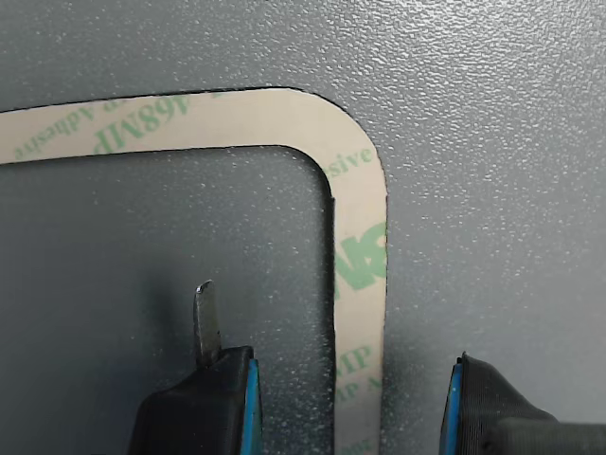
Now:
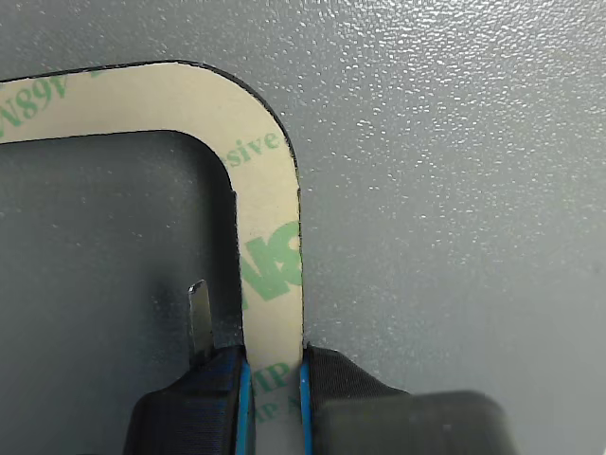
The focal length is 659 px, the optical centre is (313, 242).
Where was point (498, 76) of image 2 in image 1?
[559, 104]
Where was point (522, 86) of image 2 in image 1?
[578, 114]
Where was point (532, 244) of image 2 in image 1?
[577, 259]
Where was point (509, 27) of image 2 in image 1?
[571, 62]
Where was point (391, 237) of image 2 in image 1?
[456, 244]
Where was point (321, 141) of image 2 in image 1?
[403, 150]
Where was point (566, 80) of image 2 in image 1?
out of view
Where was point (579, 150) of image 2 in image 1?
out of view
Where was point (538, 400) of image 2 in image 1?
[571, 410]
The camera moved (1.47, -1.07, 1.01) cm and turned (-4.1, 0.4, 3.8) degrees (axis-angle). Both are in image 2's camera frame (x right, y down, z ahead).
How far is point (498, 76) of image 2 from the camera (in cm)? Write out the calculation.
In image 1: (559, 104)
Lens distortion: too large to triangulate
Depth by eye ≈ 11.9 cm
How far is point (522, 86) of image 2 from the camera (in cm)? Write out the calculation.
In image 1: (578, 114)
Lens distortion: too large to triangulate
Depth by eye ≈ 12.0 cm
